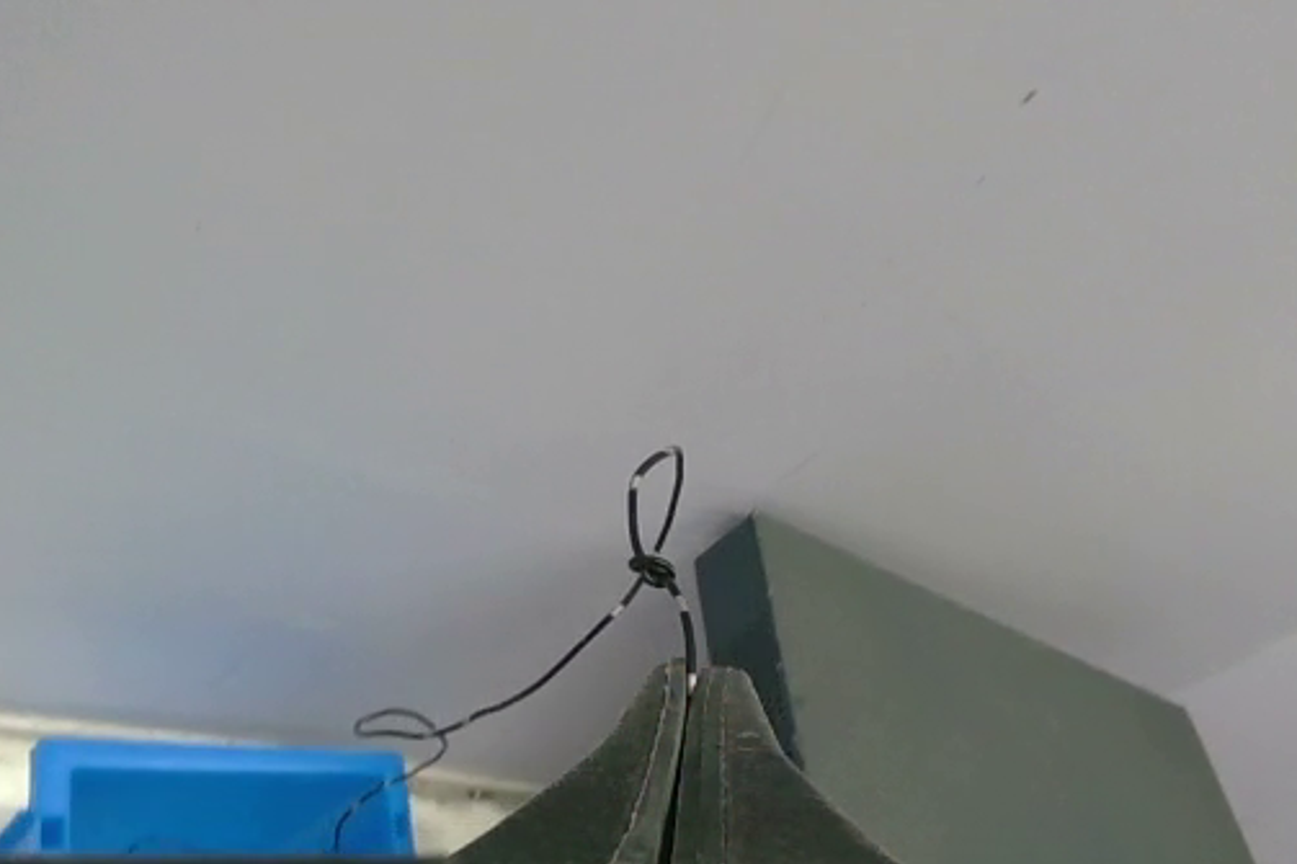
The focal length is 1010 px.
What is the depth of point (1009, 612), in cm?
64.0
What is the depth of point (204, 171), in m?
0.27
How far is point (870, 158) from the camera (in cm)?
31.5
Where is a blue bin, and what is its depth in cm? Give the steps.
Location: (109, 798)
Endpoints: (32, 796), (408, 796)
Span in pixels = 408 - 32 = 376 px
True span ≈ 15.0 cm
Depth = focal length * true span / span in pixels = 1010 * 15.0 / 376 = 40.3 cm
